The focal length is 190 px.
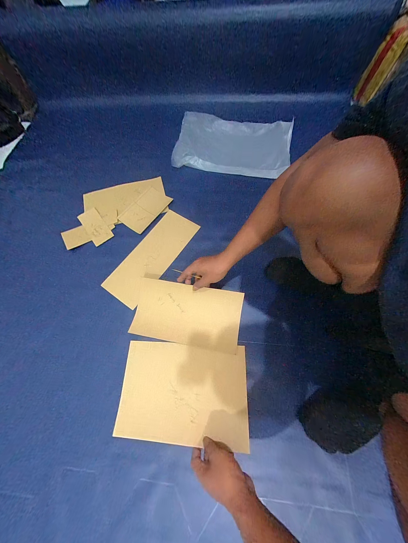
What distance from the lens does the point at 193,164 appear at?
2.416 ft

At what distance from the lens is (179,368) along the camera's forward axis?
0.487 meters

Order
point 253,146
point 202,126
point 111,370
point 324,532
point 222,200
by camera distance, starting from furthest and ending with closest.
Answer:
1. point 253,146
2. point 202,126
3. point 222,200
4. point 111,370
5. point 324,532

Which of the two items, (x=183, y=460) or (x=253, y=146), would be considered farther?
(x=253, y=146)

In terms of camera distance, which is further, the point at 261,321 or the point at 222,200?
the point at 222,200

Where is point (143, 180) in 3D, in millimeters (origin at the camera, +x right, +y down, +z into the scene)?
(-236, -357, 730)

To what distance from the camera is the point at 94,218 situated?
66.9 cm

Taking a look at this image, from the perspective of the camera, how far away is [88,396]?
543 millimetres

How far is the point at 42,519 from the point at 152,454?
25.1 centimetres

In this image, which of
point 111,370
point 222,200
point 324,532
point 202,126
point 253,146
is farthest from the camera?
point 253,146

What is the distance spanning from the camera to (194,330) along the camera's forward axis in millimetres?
522

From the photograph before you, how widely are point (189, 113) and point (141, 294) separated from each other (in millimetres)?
759

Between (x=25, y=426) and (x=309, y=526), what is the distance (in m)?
0.702

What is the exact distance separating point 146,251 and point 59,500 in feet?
2.068

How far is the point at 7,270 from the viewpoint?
607 millimetres

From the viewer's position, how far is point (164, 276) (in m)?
0.595

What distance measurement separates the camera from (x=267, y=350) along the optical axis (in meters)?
0.488

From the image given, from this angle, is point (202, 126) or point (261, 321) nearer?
point (261, 321)

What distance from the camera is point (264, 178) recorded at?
27.99 inches

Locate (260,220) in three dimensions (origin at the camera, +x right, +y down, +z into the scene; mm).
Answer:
(120, -109, 396)

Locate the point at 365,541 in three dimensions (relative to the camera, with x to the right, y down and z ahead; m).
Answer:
(0.303, 0.508, 0.350)

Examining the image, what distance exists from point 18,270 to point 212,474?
0.771m

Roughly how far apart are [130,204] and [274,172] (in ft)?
1.805
